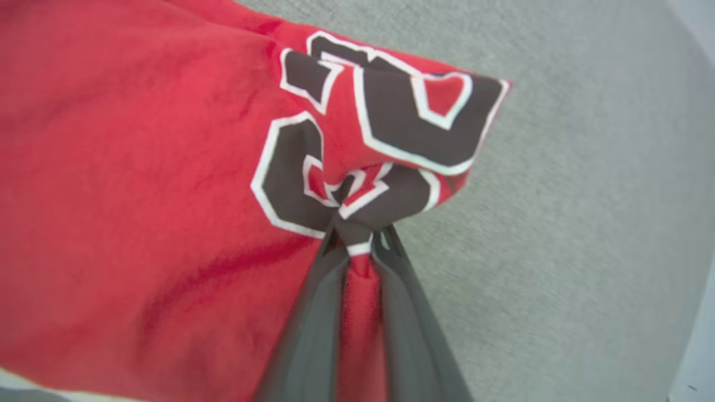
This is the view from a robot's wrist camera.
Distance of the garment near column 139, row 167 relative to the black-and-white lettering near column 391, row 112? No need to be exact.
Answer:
4 inches
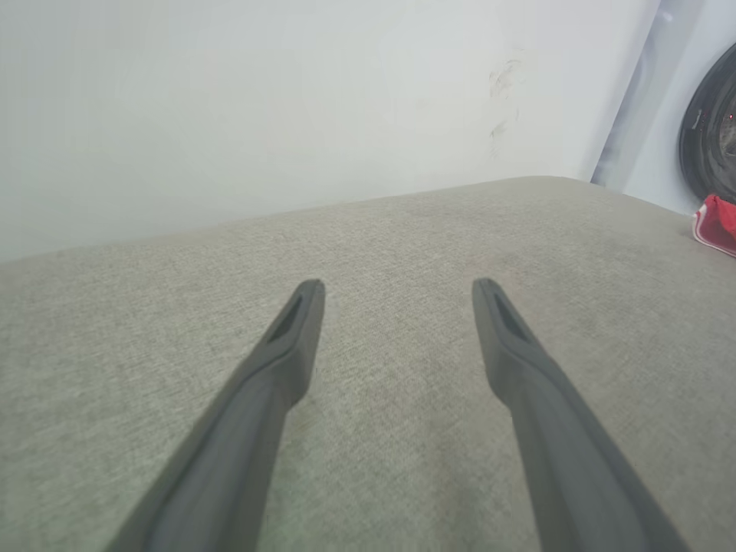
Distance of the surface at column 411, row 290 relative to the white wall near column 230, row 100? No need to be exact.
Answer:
14 inches
